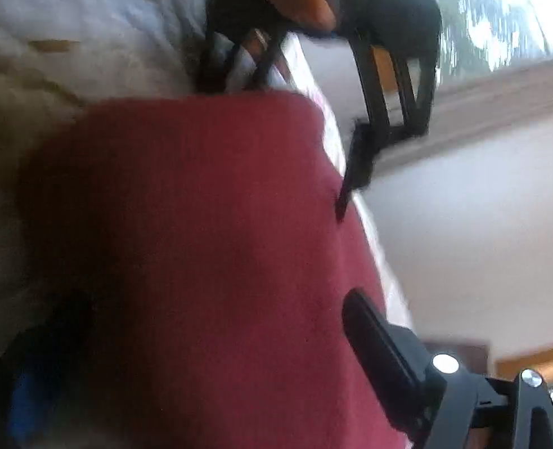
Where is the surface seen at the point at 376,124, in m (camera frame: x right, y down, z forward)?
(0.060, -0.057, 0.191)

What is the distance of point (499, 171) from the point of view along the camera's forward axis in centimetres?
151.9

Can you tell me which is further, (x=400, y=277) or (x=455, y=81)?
(x=400, y=277)

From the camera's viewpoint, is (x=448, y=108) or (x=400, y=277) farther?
(x=400, y=277)

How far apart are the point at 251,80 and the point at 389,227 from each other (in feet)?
5.880

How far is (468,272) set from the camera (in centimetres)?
177.2

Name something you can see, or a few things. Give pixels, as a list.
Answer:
- garment [186, 227]

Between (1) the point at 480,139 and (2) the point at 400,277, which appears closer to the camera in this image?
(1) the point at 480,139

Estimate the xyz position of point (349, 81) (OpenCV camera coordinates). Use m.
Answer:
(0.396, -0.722, 1.642)

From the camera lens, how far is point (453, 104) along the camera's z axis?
147.8 centimetres

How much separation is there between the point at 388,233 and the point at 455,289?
1.859ft

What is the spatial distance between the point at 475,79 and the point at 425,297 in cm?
126.0

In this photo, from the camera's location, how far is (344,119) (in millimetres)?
1723

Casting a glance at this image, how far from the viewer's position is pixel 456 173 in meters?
1.610

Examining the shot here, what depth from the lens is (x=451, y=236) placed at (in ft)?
5.721

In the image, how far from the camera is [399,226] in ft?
6.039

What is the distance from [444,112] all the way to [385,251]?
842 mm

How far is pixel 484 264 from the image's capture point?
171.7 centimetres
